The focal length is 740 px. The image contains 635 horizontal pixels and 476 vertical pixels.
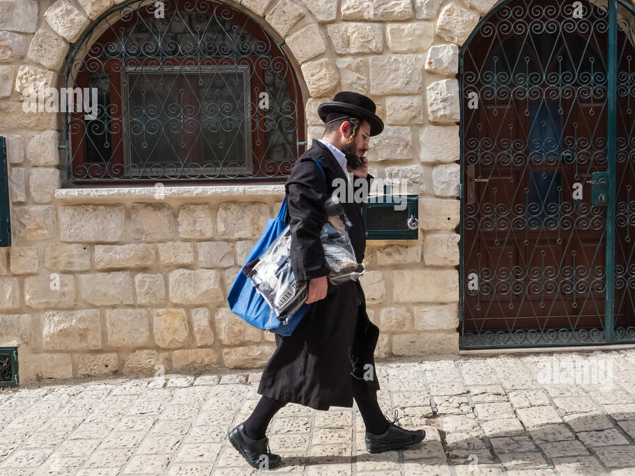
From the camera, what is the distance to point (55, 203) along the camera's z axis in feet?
16.7

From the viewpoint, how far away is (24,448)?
4.09m

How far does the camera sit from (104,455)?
390 centimetres

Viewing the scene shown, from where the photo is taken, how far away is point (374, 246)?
5.09 m

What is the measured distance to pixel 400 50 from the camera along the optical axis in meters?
4.97

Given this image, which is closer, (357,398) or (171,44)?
(357,398)

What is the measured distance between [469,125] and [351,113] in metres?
1.97

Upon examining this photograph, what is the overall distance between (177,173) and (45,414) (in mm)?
1781

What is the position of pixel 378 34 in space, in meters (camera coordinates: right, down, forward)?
(0.41, -1.38, 4.96)

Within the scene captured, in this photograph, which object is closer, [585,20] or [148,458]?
[148,458]

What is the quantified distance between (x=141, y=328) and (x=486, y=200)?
261 cm

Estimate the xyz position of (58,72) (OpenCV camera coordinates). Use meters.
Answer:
(-1.73, -1.11, 5.05)

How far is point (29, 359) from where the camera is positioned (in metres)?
5.21

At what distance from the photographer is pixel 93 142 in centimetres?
527

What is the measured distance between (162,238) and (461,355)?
223 centimetres

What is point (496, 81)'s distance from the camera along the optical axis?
5.12 m

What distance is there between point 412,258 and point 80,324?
91.2 inches

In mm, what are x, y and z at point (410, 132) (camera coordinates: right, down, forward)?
(642, -723, 5021)

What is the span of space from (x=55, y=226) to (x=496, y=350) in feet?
10.4

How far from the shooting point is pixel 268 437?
155 inches
